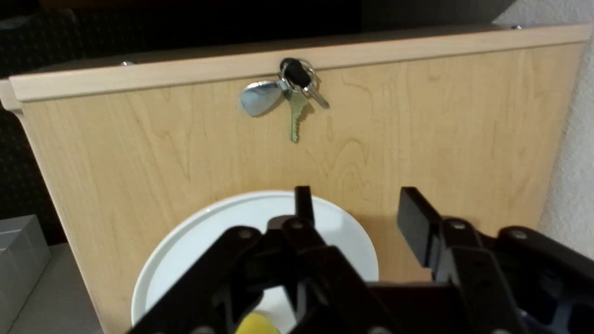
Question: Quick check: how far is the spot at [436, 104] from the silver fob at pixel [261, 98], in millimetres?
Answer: Just about 181 mm.

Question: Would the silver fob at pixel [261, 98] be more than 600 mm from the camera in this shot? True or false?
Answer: false

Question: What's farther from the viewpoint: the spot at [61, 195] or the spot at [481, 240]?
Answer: I'd go with the spot at [61, 195].

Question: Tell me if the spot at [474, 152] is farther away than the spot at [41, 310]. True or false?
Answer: false

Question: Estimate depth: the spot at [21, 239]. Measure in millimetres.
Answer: About 774 mm.

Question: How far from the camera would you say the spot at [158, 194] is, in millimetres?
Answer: Looks like 307 mm.

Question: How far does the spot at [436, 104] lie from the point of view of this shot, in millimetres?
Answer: The spot at [436, 104] sits about 349 mm away.

